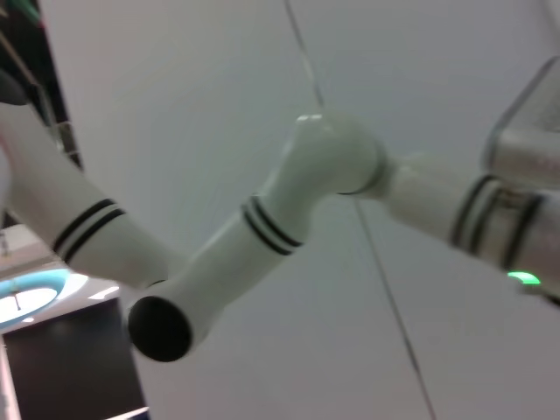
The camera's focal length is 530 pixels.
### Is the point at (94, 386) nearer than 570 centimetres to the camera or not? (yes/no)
Yes.

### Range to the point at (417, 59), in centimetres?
Approximately 85.2 centimetres.

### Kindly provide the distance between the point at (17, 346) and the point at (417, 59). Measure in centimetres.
Approximately 286.6 centimetres.

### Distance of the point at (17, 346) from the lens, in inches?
Approximately 116.1 inches.

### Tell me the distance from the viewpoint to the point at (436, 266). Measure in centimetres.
Approximately 81.0 centimetres.

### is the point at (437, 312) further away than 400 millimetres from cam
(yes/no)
Yes.

